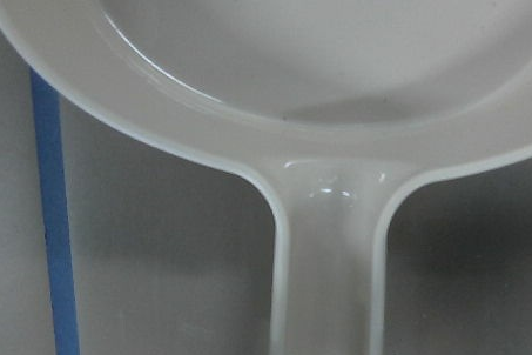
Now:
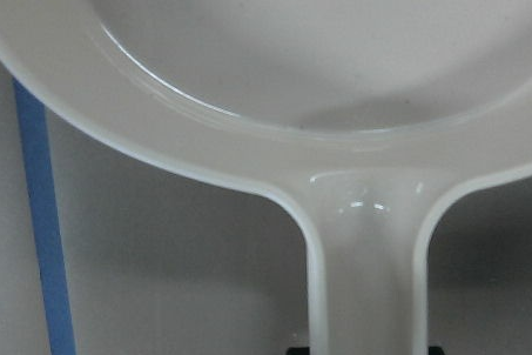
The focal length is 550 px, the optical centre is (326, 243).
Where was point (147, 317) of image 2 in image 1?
[145, 279]
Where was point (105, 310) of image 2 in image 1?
[105, 271]
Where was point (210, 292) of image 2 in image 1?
[207, 257]
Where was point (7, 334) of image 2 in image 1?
[11, 290]
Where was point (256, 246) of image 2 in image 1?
[252, 214]
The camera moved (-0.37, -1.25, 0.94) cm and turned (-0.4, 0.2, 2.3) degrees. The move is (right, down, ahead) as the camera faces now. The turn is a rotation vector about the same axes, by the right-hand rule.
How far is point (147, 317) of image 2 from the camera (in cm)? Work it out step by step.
In image 1: (145, 279)
Lens distortion: small
Without the rotation = (145, 279) rotated by (0.4, -0.2, -2.3) degrees = (144, 282)
Shift in y = 282 - 317 = -35 px
Pixels from centre = 282 - 243 = 39 px
Depth = (focal length * move down - pixels from centre * move ahead) / shift = (550 * (-1.25) - 39 * 0.94) / (-35) = (-687.5 - 36.66) / (-35) = -724.16 / (-35) = 20.7 cm
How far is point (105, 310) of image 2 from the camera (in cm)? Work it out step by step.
In image 1: (105, 271)
Lens distortion: small
Without the rotation = (105, 271) rotated by (0.4, -0.2, -2.3) degrees = (104, 276)
Shift in y = 276 - 310 = -34 px
Pixels from centre = 276 - 243 = 33 px
Depth = (focal length * move down - pixels from centre * move ahead) / shift = (550 * (-1.25) - 33 * 0.94) / (-34) = (-687.5 - 31.02) / (-34) = -718.52 / (-34) = 21.1 cm
